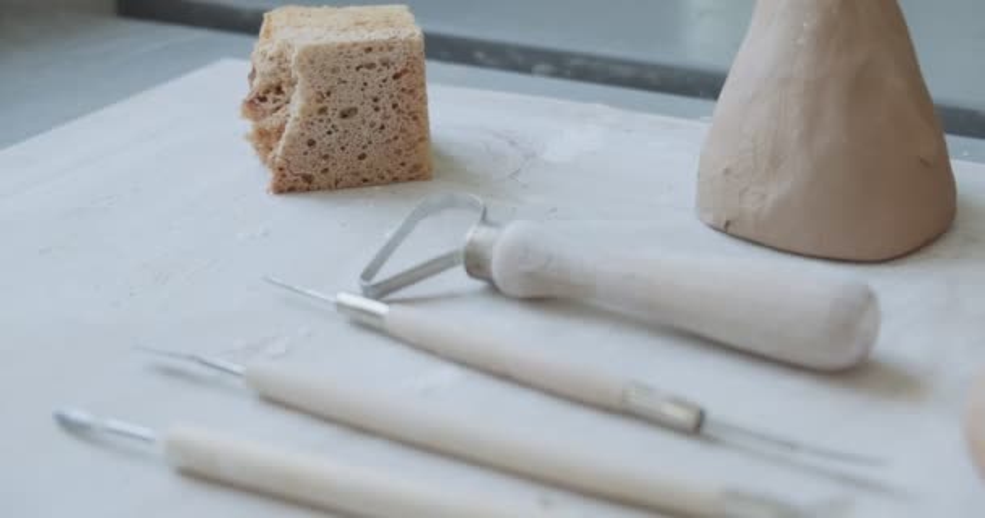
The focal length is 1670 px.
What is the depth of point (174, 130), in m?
0.717
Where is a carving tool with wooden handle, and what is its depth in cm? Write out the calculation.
Position in the image: (558, 374)
Edges: (266, 277), (878, 462)
Apparent span = sqrt((878 - 266)**2 + (462 - 277)**2) = 639 px
True span ~ 18.4 cm
Distance = focal length * true span / apparent span = 1670 * 18.4 / 639 = 48.1 cm
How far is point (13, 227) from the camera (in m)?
0.614
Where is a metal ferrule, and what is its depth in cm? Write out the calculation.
Position in the image: (663, 408)
Edges: (622, 394), (703, 423)
Apparent span = sqrt((703 - 622)**2 + (423 - 394)**2) = 86 px
True span ~ 2.4 cm
Distance = focal length * true span / apparent span = 1670 * 2.4 / 86 = 46.6 cm
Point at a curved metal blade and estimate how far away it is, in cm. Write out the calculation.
Position in the image: (402, 237)
Edges: (366, 295), (472, 195)
Apparent span = sqrt((472 - 366)**2 + (295 - 195)**2) = 146 px
True span ~ 4.8 cm
Distance = focal length * true span / apparent span = 1670 * 4.8 / 146 = 54.9 cm
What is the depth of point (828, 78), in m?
0.552
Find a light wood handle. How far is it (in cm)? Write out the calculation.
Position in the image: (700, 297)
Edges: (490, 251), (875, 332)
Apparent span = sqrt((875 - 490)**2 + (332 - 251)**2) = 393 px
True span ~ 11.7 cm
Distance = focal length * true span / apparent span = 1670 * 11.7 / 393 = 49.7 cm
